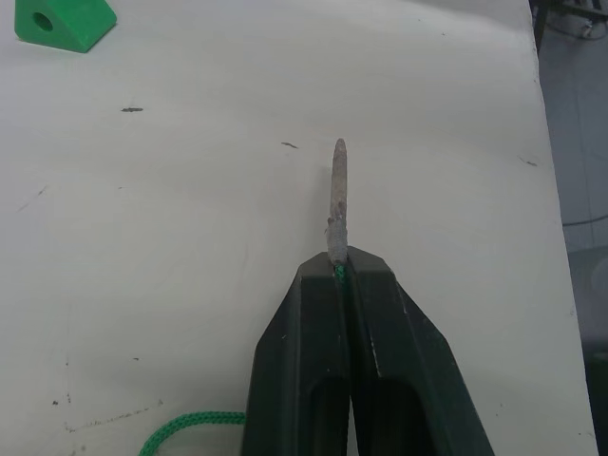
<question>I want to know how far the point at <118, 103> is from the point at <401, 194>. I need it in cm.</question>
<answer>approximately 11.5 cm</answer>
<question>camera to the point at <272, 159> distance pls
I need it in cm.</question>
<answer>approximately 13.6 cm</answer>
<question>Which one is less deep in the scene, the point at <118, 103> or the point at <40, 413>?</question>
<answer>the point at <40, 413></answer>
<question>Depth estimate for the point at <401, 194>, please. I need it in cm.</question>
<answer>approximately 13.2 cm</answer>
